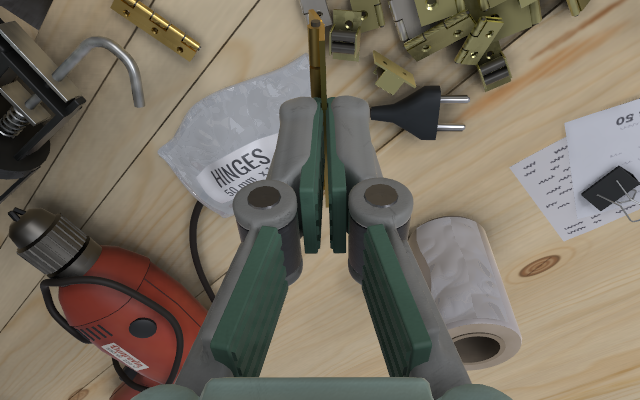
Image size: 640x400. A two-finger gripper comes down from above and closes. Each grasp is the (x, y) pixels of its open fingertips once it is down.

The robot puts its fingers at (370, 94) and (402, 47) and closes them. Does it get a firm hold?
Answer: Yes

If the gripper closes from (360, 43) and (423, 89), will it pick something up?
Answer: No

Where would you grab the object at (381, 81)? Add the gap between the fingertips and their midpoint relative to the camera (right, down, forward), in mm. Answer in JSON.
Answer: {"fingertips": [[371, 95], [406, 49]], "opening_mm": 36, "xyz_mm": [42, -78, 272]}

